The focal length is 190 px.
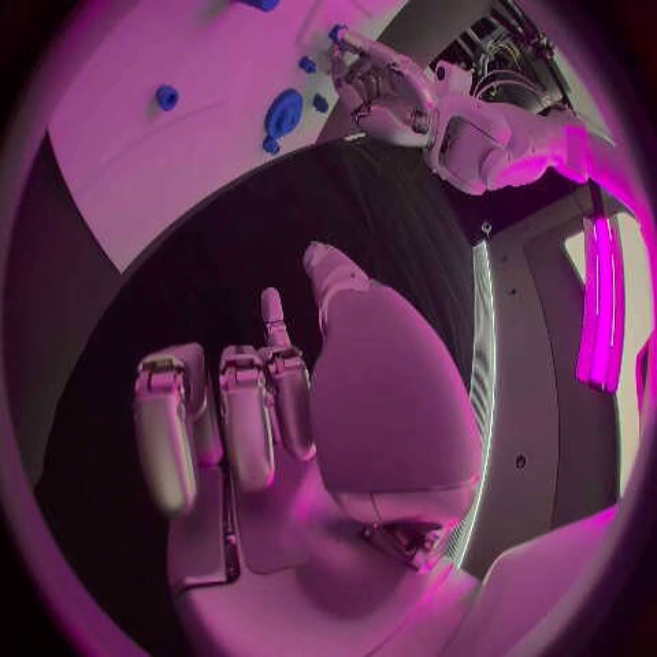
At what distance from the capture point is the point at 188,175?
5.66 inches

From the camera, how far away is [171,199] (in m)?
0.144

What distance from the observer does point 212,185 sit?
19.4cm

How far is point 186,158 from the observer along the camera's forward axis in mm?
124

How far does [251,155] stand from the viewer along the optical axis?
21.3cm

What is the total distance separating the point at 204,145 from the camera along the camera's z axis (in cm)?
13.2

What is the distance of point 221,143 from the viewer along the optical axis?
0.149m

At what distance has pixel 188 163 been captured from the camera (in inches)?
5.16

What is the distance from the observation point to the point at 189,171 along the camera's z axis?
0.141 metres
